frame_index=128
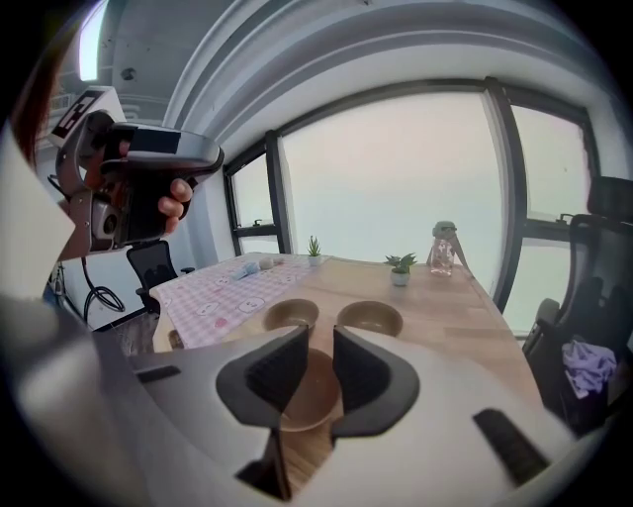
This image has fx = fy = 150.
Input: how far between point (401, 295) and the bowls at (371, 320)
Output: 155 millimetres
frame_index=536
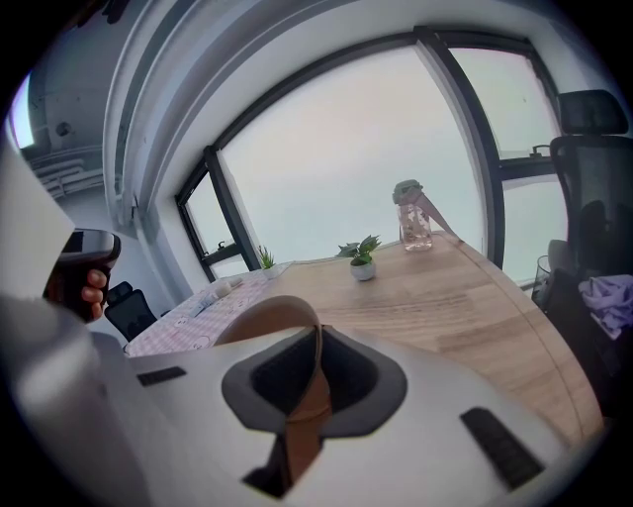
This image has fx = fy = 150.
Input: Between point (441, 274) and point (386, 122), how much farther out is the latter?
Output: 341 millimetres
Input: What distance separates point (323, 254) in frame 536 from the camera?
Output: 1010 millimetres
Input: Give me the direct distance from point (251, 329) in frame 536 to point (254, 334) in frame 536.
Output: 6 millimetres
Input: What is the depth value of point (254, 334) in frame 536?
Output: 139 millimetres
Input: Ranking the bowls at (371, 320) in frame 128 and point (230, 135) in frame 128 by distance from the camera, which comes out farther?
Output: Point (230, 135) in frame 128
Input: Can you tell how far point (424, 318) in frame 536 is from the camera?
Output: 178 millimetres
